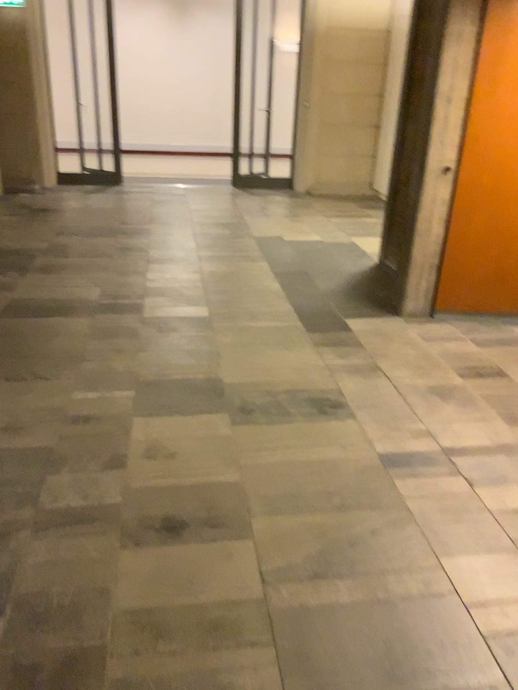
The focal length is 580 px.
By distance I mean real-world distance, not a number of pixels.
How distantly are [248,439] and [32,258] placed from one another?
127 inches

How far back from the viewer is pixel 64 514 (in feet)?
6.74

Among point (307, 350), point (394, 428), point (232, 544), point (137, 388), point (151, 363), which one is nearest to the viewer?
point (232, 544)

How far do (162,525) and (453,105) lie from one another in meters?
2.87

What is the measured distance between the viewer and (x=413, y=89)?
4629 millimetres

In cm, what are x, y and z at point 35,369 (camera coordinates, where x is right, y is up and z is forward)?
(-119, -17, 308)

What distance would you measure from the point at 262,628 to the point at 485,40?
10.8 feet

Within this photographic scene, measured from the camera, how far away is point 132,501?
7.02 ft

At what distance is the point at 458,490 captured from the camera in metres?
2.30

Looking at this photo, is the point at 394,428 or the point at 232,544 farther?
the point at 394,428

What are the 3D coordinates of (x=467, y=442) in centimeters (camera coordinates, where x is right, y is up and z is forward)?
(95, -48, 263)

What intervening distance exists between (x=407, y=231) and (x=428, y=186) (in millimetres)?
1034

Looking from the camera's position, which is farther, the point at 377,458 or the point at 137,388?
the point at 137,388

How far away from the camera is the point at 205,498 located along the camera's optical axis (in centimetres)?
218

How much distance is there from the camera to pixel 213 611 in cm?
171

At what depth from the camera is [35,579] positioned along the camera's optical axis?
1.79 metres

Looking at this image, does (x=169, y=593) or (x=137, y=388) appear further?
(x=137, y=388)

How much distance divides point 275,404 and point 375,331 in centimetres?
123

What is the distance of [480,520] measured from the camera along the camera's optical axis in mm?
2148

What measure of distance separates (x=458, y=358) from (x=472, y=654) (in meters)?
2.11

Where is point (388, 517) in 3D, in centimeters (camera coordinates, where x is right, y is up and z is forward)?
(48, -67, 214)

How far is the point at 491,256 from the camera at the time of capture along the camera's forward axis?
3.76 m

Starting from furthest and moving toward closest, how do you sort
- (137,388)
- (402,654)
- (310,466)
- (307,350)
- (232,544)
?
(307,350) → (137,388) → (310,466) → (232,544) → (402,654)
